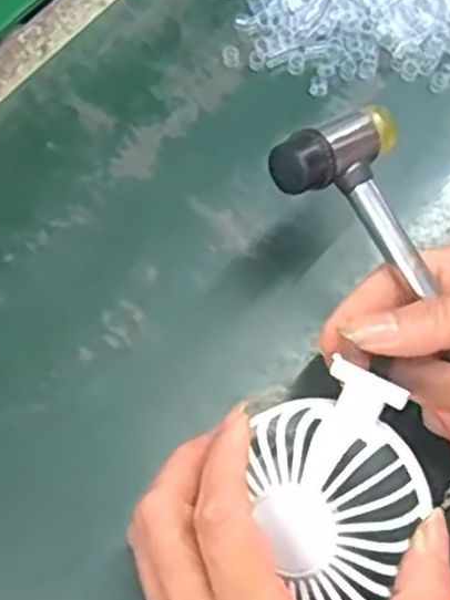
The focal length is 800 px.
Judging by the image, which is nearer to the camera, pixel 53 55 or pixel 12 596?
pixel 12 596

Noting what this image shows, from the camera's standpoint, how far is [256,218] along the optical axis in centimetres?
40.0

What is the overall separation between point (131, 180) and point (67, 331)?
0.278 ft

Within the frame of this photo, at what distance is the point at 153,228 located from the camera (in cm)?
39.9

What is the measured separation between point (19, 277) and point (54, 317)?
0.091ft

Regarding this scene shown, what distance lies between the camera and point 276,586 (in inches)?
10.26

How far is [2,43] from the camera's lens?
1.417 feet

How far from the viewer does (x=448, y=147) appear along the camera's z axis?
0.41m

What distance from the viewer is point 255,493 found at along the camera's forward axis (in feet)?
0.98

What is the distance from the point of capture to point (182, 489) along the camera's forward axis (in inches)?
11.41

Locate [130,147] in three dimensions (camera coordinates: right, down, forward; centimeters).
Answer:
(-4.9, -7.9, 41.1)

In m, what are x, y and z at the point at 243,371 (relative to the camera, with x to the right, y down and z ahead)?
(0.009, 0.034, 0.381)

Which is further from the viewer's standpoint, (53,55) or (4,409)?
(53,55)

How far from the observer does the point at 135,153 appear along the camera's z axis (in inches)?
16.17

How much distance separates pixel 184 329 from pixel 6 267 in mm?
93

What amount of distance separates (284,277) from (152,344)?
73 mm

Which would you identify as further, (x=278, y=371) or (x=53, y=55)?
(x=53, y=55)

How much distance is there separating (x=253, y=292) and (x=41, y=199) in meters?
0.12

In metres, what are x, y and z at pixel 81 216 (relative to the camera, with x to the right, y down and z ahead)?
(-0.072, -0.042, 0.399)

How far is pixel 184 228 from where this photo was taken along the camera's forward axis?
39.9 centimetres

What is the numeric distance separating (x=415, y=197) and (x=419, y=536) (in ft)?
0.61
